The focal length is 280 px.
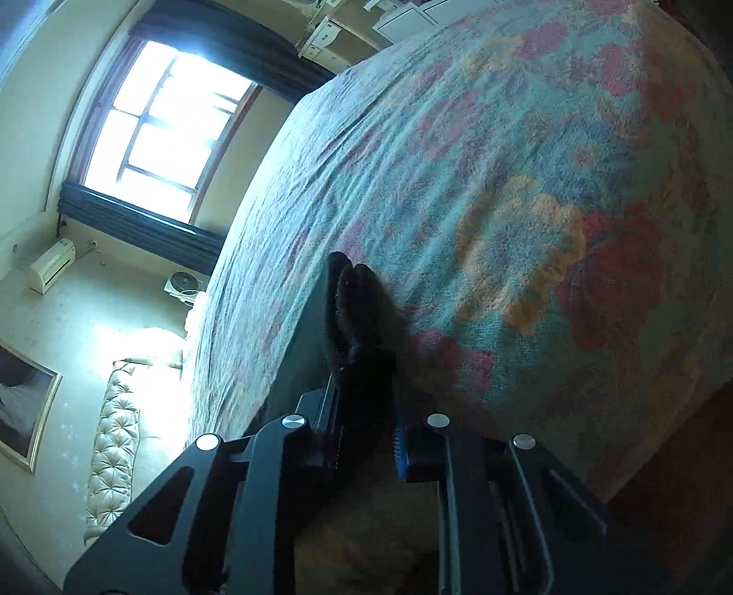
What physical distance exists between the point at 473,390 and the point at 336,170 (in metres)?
0.309

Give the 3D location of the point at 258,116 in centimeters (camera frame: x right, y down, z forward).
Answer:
(-119.0, -195.8, 239.8)

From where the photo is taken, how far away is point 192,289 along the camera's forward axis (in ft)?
8.306

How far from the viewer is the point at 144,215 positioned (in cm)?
225.1

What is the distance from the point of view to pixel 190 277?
8.672ft

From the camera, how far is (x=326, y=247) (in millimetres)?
276

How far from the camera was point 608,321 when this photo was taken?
0.258 feet

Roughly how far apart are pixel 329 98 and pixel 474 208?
27.00 inches

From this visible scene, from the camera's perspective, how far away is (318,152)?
42.8 cm

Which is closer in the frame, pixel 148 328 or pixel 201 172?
pixel 148 328

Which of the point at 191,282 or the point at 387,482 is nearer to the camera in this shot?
the point at 387,482

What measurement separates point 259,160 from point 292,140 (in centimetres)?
237.3

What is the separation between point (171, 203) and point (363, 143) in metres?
3.351

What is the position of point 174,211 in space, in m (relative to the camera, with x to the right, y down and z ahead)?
(-2.280, -1.005, 2.616)

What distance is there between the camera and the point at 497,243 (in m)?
0.129

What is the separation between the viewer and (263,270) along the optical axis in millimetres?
451

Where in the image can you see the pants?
[302, 361]

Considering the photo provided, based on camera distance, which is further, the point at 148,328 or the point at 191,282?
the point at 191,282
